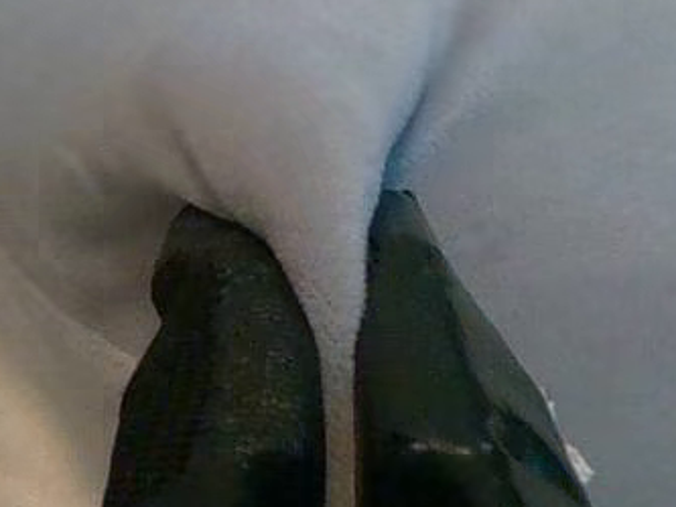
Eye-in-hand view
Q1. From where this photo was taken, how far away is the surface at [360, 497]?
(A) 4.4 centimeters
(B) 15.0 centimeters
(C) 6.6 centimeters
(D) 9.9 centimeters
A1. C

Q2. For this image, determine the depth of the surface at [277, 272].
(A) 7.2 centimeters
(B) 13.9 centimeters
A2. A

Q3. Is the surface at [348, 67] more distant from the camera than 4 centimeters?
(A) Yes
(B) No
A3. A

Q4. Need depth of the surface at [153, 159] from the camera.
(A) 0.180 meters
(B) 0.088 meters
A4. B

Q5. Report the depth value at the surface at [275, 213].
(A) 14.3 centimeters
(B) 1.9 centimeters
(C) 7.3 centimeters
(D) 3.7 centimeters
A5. C

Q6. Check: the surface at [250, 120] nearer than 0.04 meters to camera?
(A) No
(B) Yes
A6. A

